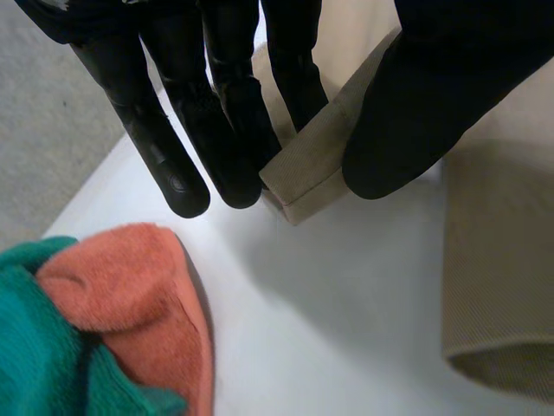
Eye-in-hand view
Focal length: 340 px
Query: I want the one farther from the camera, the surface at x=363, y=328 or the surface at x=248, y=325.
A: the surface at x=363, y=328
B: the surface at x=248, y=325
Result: B
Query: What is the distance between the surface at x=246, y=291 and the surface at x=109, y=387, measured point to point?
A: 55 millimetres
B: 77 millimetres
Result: B
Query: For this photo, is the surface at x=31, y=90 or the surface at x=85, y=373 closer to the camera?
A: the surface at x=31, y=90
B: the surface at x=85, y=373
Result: B
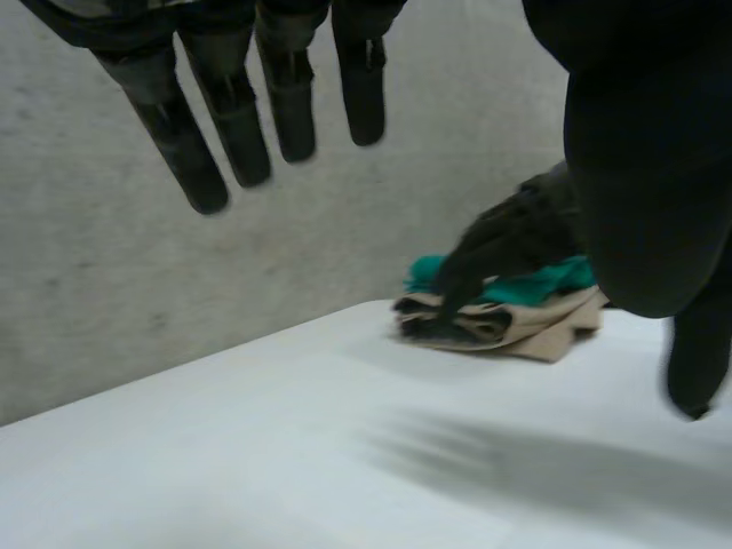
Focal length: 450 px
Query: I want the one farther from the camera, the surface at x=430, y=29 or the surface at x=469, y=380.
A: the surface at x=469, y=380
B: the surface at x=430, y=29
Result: B
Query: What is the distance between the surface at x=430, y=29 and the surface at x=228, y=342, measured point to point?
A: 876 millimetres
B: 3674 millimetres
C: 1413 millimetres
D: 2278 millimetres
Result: A
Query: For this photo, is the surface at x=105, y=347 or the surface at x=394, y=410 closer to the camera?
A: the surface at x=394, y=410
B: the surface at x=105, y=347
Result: A
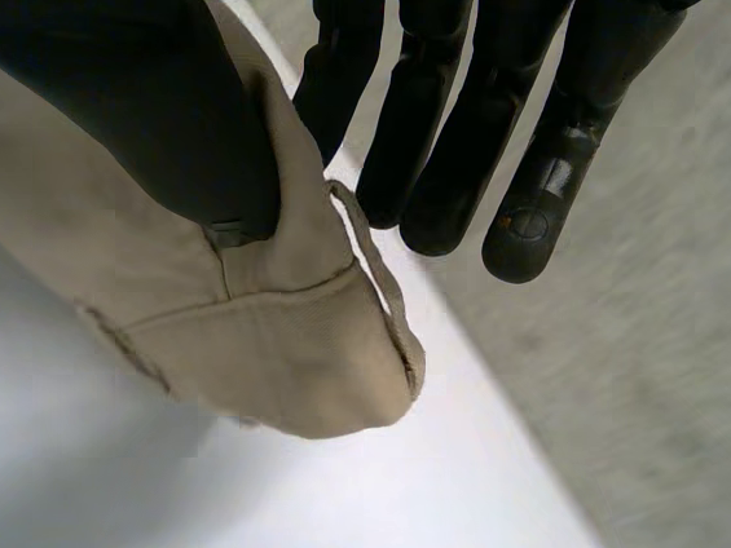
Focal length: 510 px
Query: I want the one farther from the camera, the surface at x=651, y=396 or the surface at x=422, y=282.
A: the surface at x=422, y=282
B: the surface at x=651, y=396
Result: A
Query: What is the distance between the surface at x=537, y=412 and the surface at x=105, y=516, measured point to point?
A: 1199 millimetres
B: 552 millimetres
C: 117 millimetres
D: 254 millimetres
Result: B
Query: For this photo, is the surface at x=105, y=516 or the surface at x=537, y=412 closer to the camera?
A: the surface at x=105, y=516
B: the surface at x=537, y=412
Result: A
